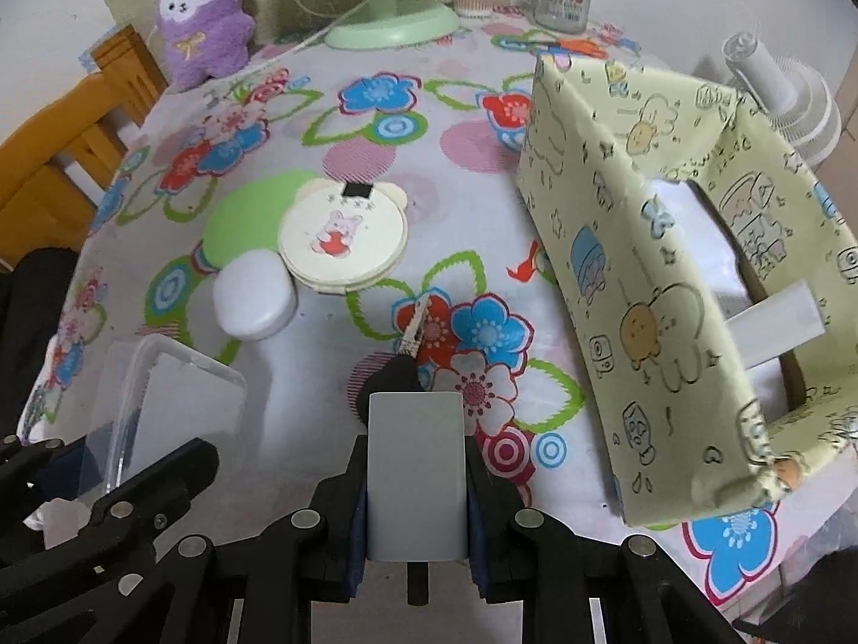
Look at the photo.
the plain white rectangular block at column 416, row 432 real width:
25 millimeters
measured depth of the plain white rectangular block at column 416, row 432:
96 millimeters
